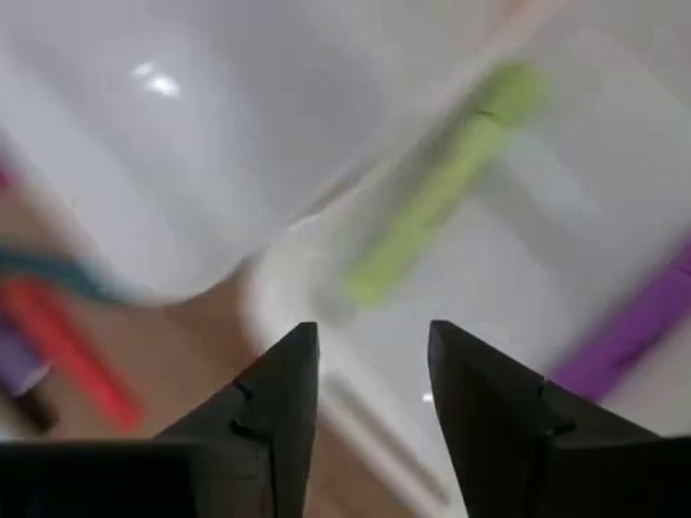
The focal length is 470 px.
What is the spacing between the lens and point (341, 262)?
20.7 centimetres

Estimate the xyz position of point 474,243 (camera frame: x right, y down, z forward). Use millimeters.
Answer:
(56, -7, 207)

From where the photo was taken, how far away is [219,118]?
208 millimetres

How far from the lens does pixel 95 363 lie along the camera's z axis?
20.7cm

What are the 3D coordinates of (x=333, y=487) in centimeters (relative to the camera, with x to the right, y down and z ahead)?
(-0.6, 10.3, 20.8)

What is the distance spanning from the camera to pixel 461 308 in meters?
0.206

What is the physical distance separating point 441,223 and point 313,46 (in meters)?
0.097

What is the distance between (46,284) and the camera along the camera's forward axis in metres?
0.208

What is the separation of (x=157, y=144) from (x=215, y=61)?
0.046 meters

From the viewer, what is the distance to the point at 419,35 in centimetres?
20.7

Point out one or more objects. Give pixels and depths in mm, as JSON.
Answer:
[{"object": "green marker", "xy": [441, 180], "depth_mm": 190}, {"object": "purple marker", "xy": [649, 310], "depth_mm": 188}]

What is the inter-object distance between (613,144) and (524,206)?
4.7 cm

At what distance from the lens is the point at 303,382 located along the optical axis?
78 mm

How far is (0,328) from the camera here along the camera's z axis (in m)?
0.200

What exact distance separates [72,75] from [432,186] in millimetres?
171
